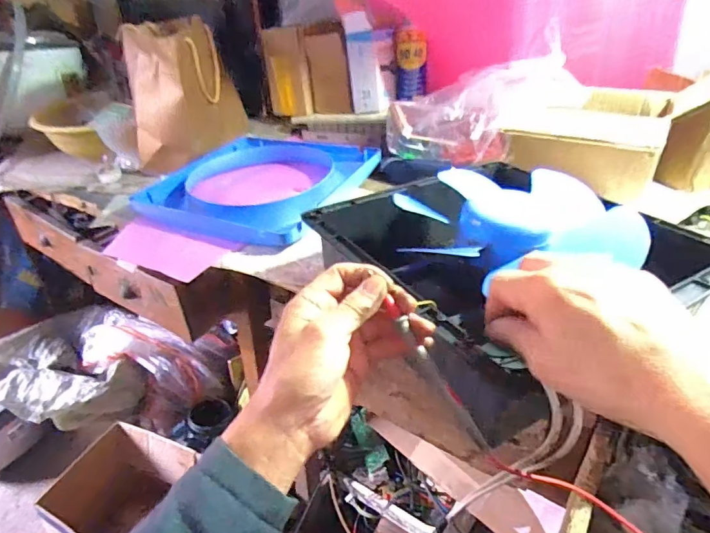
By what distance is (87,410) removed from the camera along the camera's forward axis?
3.920 feet

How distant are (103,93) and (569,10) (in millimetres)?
1241

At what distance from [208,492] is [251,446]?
0.121 feet

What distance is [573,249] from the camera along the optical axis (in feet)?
1.494

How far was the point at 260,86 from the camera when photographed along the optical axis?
1.119 meters

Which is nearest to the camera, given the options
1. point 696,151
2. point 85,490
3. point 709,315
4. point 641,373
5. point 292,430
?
point 641,373

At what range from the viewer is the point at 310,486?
0.987 meters

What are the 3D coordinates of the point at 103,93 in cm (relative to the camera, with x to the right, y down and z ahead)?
(-76.2, -52.4, 130.8)

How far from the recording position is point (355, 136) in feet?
3.394

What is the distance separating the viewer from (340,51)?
0.965 m

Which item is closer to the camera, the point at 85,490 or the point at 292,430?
the point at 292,430

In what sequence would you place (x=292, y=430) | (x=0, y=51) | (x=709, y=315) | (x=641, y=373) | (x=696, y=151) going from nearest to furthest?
(x=641, y=373) < (x=292, y=430) < (x=709, y=315) < (x=696, y=151) < (x=0, y=51)

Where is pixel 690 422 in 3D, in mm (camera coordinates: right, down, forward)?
(155, 72, 224)

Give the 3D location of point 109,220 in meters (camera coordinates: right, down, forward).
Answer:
(-0.454, -0.085, 0.798)

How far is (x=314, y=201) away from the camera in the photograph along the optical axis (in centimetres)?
74.5

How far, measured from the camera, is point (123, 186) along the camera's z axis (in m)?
0.910

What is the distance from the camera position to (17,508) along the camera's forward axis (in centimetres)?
111.2

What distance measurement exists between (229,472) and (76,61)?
4.499ft

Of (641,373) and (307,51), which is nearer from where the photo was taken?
(641,373)

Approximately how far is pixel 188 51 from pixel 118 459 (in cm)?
91.4

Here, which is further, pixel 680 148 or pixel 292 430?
pixel 680 148

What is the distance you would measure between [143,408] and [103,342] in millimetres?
238

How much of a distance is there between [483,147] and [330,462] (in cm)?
70.2
